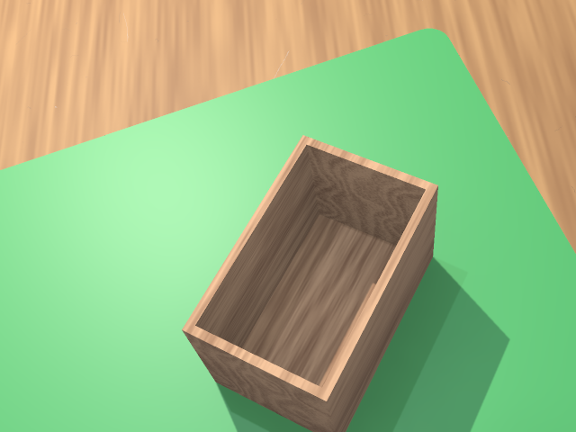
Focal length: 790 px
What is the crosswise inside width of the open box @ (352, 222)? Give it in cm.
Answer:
around 4.7 centimeters
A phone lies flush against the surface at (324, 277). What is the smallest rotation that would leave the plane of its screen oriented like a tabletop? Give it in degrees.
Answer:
around 0 deg
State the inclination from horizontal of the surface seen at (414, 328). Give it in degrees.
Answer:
around 0 deg
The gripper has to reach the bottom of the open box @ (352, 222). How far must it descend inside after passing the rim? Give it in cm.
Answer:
around 5.2 centimeters
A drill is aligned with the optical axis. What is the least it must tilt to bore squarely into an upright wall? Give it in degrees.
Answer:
around 59 deg
